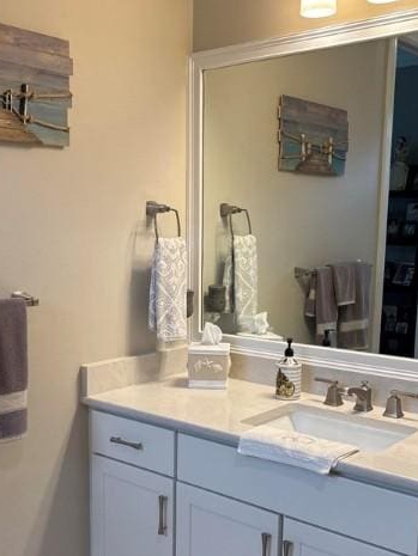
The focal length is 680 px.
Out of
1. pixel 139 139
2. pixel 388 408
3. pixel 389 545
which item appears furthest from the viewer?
pixel 139 139

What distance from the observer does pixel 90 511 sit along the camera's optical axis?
7.11 feet

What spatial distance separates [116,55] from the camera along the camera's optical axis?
220 cm

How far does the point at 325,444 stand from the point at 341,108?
1072 millimetres

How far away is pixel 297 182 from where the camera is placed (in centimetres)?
231

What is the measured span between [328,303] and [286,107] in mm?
660

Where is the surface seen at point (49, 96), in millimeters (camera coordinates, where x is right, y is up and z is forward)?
(-455, 516, 1978)

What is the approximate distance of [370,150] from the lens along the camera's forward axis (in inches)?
82.7

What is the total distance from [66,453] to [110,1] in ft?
4.66

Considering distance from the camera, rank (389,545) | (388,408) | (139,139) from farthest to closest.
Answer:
1. (139,139)
2. (388,408)
3. (389,545)

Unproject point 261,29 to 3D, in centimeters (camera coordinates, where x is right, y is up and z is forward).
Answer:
(17, 81, 230)

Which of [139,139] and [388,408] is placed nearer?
[388,408]

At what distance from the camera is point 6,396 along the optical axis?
1797 mm

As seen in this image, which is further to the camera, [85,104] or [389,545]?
[85,104]

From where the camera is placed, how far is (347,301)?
7.09 ft

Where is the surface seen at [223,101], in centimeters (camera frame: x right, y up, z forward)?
(5, 61, 244)

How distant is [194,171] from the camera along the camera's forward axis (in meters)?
2.47

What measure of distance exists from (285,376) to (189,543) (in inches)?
23.4

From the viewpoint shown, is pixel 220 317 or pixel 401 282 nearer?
pixel 401 282

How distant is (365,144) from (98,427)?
121 centimetres

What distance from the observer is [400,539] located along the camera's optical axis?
147cm

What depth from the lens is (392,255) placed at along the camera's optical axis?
2062 mm

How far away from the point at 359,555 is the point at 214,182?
4.57ft
